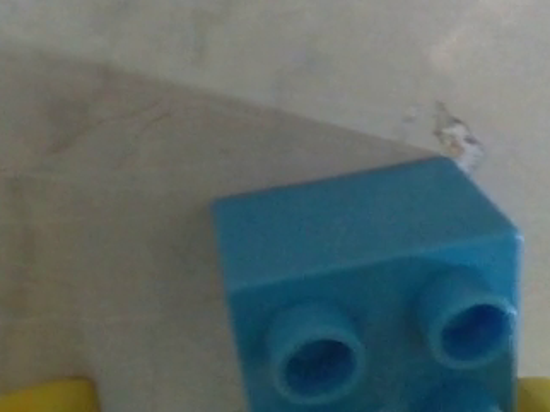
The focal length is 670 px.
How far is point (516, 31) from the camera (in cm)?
8.1
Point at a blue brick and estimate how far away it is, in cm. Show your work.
Pixel: (371, 281)
Edge pixels: (249, 398), (515, 353)
Size in the image = √((515 − 249)² + (398 − 353)²) = 270 px
True size ≈ 3.0 cm
Depth = focal length × true size ÷ size in the image = 670 × 3.0 ÷ 270 = 7.4 cm
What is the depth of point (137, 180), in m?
0.080
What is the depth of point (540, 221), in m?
0.094
